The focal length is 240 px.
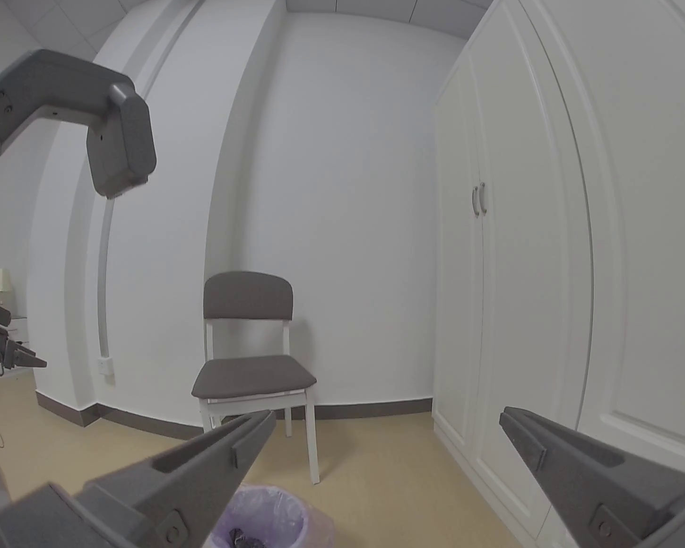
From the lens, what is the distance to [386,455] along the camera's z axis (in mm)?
900

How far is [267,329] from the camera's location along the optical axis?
1.279 metres

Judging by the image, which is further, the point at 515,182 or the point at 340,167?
the point at 340,167

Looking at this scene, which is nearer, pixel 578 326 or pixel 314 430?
pixel 578 326

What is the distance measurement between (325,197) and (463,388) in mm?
1151

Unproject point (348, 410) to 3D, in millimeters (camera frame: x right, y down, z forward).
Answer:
(13, 753, 1252)

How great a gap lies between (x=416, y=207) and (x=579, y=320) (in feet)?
3.659

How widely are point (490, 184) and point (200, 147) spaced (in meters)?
1.255

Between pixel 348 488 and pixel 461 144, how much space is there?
54.99 inches

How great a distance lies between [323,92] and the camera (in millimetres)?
1385

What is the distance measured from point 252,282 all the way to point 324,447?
81.3cm

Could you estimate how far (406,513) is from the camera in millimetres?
561

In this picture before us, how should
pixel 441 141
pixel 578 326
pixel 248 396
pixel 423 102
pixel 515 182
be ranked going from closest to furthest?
pixel 578 326
pixel 515 182
pixel 248 396
pixel 441 141
pixel 423 102

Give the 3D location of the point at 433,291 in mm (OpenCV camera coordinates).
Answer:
(512, 99, 1315)

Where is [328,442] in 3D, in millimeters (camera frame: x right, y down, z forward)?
(-92, 794, 1021)

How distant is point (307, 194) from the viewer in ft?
4.377

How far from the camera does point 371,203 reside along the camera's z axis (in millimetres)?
1341

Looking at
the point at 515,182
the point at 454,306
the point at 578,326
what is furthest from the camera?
the point at 454,306

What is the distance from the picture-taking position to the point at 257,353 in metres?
1.261

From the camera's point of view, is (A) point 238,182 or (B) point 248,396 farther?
(A) point 238,182

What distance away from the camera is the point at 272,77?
138.5 centimetres

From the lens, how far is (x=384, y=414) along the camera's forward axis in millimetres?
1254

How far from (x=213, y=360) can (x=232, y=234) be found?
67.5 cm
